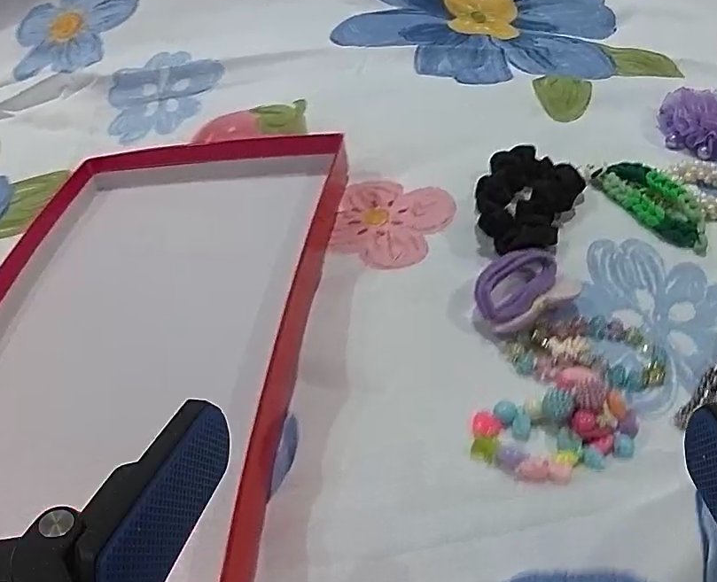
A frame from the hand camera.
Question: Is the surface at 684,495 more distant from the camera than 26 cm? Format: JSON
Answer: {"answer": false}

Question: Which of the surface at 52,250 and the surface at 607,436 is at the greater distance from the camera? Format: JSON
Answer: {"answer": "surface at 52,250"}

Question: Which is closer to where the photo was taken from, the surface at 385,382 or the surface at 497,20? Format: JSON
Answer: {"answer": "surface at 385,382"}

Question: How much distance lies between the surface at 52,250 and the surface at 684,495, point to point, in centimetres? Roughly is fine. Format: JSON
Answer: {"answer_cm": 38}

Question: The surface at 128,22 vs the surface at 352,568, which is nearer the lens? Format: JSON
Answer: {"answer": "surface at 352,568"}

